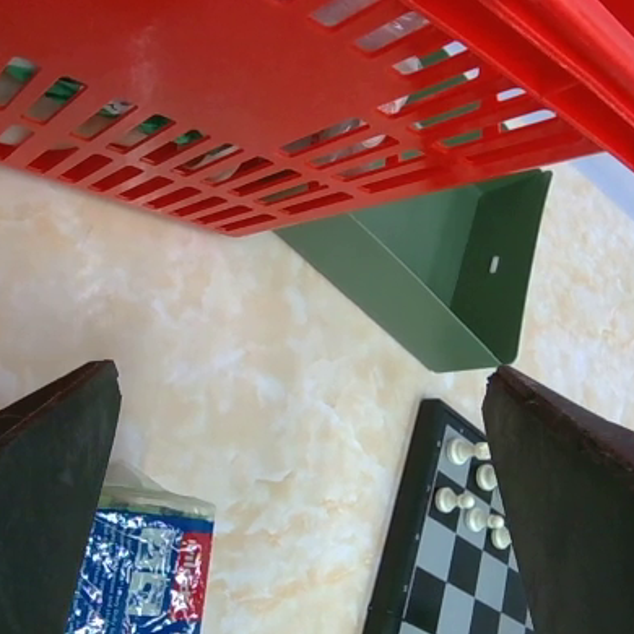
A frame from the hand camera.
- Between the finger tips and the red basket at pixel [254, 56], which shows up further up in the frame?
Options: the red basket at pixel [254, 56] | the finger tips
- the red basket at pixel [254, 56]
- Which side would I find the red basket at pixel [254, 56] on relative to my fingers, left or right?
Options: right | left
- left
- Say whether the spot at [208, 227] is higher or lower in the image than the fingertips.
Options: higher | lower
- higher
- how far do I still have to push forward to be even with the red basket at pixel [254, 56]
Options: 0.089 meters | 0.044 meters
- 0.089 meters
